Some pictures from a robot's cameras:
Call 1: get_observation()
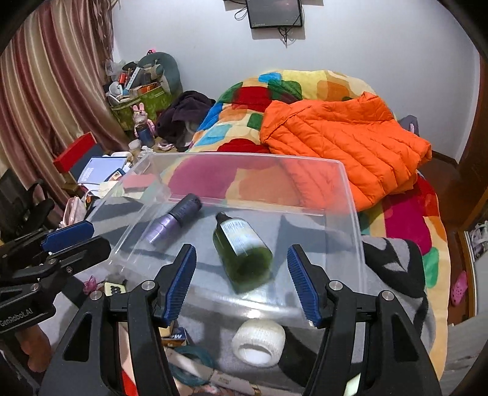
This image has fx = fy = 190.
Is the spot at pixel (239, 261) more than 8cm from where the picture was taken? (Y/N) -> Y.
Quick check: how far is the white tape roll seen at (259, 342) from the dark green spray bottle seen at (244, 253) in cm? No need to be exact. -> 7cm.
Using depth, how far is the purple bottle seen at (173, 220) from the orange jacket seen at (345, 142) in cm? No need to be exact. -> 37cm.
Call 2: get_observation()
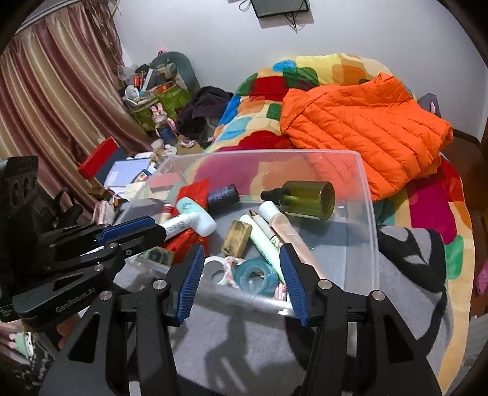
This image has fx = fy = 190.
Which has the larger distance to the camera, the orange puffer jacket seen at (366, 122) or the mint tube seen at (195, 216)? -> The orange puffer jacket.
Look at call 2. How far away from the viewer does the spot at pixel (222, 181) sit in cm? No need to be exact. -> 26cm.
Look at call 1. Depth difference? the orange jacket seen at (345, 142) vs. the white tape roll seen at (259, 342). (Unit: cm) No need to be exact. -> 25cm.
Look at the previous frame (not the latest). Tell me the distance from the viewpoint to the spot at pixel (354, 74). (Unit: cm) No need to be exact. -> 104cm.
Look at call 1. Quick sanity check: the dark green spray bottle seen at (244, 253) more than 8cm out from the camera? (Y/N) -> Y.
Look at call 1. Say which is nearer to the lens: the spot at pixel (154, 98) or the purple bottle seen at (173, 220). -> The purple bottle seen at (173, 220).
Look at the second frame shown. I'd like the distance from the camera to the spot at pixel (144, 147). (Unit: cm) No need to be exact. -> 165cm.
